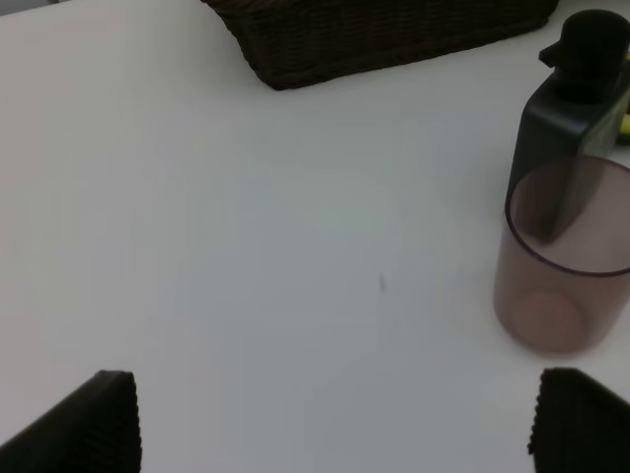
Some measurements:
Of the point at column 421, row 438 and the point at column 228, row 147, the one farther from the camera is the point at column 228, row 147.
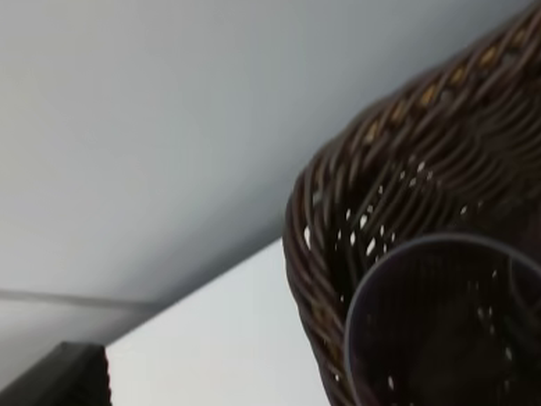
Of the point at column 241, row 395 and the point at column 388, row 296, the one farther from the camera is the point at column 241, row 395.
